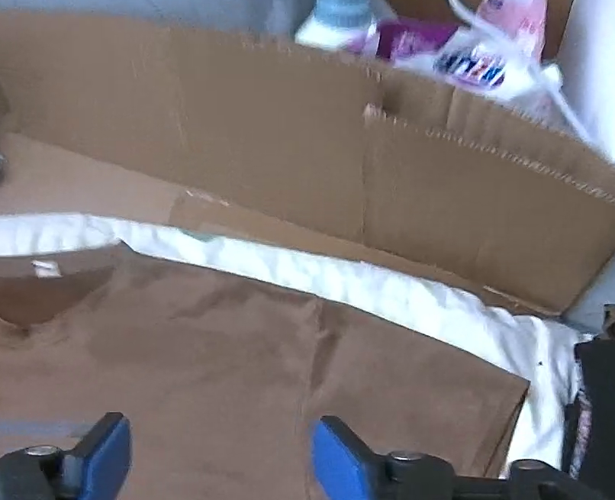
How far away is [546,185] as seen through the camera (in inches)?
16.43

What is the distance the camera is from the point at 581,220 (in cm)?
43.0

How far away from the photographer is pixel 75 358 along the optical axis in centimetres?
51.7

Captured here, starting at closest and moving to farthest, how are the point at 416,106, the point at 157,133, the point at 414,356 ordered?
1. the point at 416,106
2. the point at 414,356
3. the point at 157,133

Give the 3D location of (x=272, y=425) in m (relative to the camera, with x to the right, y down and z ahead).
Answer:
(-0.030, 0.157, 0.492)

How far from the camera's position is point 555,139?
415 mm

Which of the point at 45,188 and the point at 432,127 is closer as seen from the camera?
the point at 432,127

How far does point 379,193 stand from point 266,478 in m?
0.278

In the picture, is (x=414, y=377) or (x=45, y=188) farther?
(x=45, y=188)

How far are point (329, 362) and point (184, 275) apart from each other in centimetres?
17.3

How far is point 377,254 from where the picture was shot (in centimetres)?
60.7

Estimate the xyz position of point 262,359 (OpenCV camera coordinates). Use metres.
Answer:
(-0.042, 0.104, 0.529)

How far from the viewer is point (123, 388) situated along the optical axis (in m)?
0.503

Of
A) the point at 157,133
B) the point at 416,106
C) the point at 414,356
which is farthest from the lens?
the point at 157,133

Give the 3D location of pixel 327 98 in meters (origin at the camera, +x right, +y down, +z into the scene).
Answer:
(0.019, -0.128, 0.470)

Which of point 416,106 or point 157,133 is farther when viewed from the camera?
point 157,133

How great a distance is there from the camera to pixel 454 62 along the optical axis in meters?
0.468

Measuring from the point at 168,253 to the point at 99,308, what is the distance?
0.321 feet

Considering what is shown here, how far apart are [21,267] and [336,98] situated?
385 mm

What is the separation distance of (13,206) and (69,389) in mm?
299

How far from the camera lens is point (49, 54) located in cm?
56.4

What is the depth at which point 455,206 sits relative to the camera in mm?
490

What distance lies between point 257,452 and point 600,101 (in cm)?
45.4
